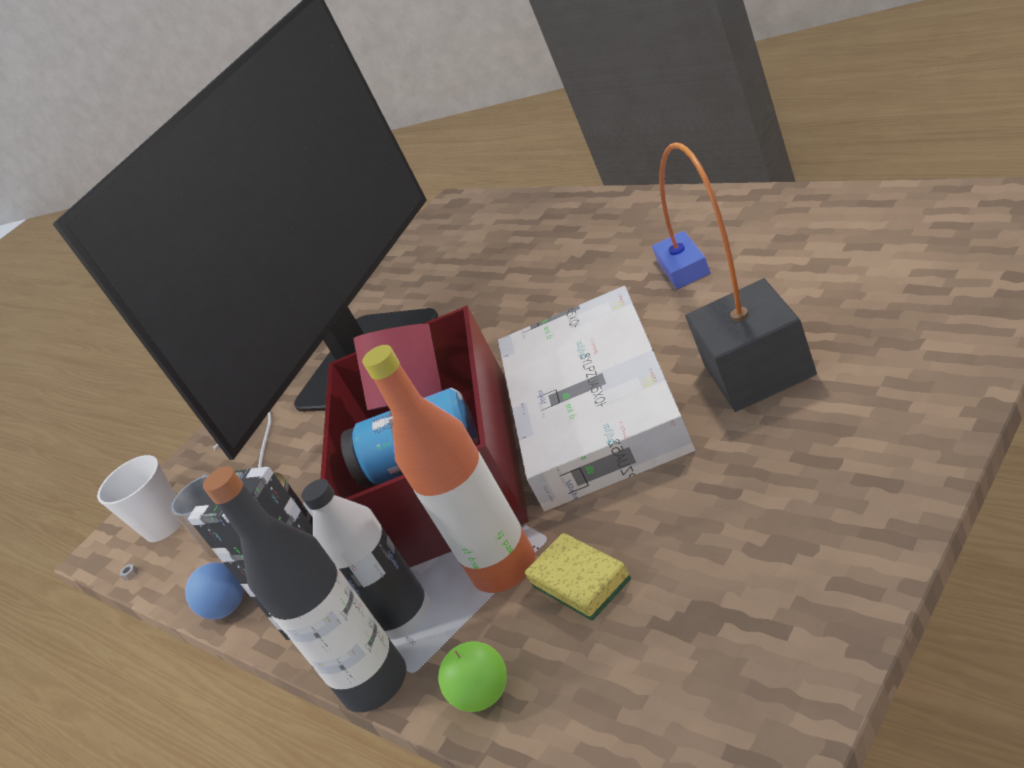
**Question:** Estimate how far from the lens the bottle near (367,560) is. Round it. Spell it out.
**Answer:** One hundred ten centimetres.

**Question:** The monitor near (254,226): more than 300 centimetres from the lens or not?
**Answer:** No.

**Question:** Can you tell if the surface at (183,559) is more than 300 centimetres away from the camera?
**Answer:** No.

